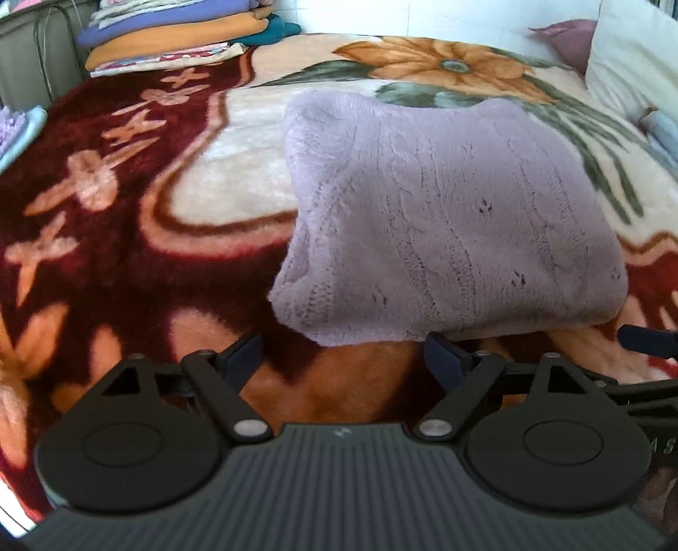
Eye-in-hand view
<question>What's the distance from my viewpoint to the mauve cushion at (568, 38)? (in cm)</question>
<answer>Around 58.9 centimeters.</answer>
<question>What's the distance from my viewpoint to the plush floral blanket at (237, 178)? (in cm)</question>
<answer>Around 24.5 centimeters.</answer>
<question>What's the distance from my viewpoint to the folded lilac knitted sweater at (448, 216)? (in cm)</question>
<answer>Around 16.0 centimeters.</answer>
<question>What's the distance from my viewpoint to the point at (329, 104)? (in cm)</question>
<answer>Around 21.8 centimeters.</answer>
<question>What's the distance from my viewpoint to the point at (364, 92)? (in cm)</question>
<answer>Around 39.1 centimeters.</answer>
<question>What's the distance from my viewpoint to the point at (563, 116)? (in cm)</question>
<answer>Around 38.9 centimeters.</answer>
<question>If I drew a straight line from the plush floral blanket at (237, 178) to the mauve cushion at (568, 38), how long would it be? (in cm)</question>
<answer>Around 105.0 centimeters.</answer>
